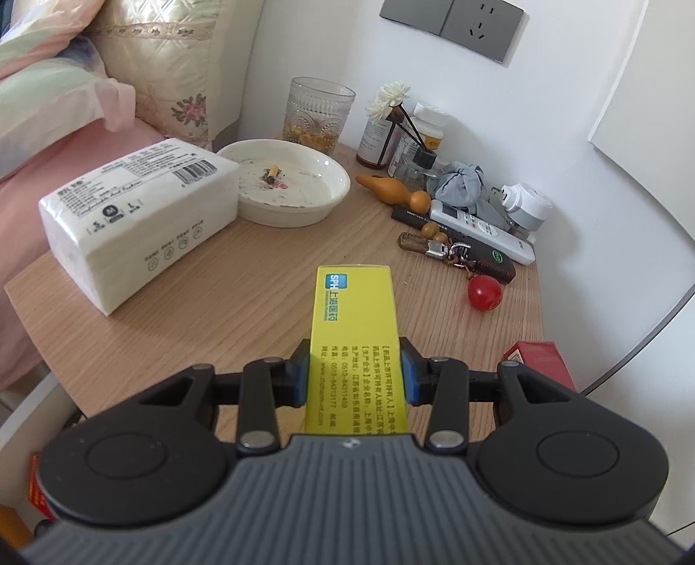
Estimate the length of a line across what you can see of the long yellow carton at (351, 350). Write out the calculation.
Actual size ~ 3.3 cm
Edges: (310, 350), (399, 350)
Size in the image = 399 - 310 = 89 px
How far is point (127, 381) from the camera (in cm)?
13.6
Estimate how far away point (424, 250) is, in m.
0.299
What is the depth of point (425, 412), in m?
0.180
